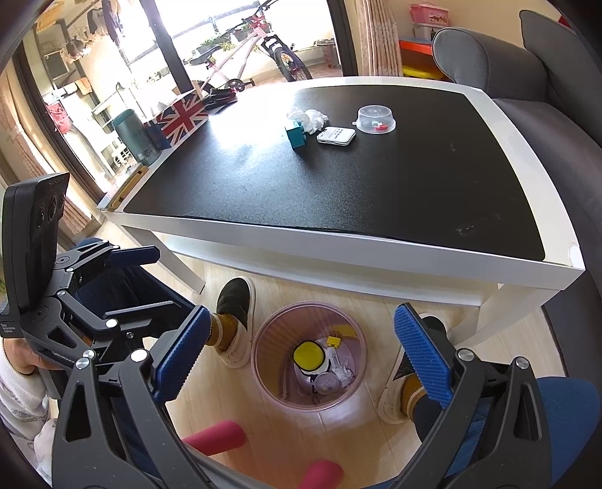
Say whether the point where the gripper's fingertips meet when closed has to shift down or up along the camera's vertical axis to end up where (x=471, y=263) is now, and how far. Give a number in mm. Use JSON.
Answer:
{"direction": "up", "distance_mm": 19}

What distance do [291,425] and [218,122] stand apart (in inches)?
30.64

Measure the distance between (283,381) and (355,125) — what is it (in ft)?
1.826

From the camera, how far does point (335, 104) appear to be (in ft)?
1.256

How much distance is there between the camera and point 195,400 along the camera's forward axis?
0.527m

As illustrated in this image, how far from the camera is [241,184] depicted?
287 millimetres

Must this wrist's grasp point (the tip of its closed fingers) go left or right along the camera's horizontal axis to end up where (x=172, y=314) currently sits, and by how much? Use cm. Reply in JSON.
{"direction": "left", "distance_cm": 8.3}

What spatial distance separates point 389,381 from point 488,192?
0.468 m

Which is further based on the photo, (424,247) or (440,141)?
(440,141)

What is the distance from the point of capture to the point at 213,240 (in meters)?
0.290

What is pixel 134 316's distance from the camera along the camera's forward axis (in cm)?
10.8

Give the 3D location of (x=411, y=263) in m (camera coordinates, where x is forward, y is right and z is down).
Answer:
(0.196, 0.102, 0.018)

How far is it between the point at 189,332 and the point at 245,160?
0.954 ft

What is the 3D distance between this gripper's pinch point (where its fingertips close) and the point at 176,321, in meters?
0.084

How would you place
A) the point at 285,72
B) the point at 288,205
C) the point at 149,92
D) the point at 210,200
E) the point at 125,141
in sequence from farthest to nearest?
the point at 149,92 → the point at 285,72 → the point at 125,141 → the point at 210,200 → the point at 288,205

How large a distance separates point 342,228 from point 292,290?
50.7 cm

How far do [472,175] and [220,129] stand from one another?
0.478 m

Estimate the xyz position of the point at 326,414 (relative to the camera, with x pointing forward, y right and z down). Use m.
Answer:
(0.453, 0.064, 0.419)

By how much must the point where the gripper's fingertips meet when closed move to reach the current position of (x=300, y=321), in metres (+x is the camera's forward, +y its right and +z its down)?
(0.351, -0.001, 0.130)

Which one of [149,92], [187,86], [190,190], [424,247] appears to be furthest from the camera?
[149,92]

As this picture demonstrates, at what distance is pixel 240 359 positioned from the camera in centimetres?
56.0

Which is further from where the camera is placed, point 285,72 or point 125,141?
point 285,72

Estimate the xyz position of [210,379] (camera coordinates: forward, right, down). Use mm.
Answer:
(561, -267, 401)

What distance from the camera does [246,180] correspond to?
289mm

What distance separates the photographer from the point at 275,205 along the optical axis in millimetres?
245

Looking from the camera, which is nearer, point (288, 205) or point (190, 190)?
point (288, 205)

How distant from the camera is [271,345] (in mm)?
451
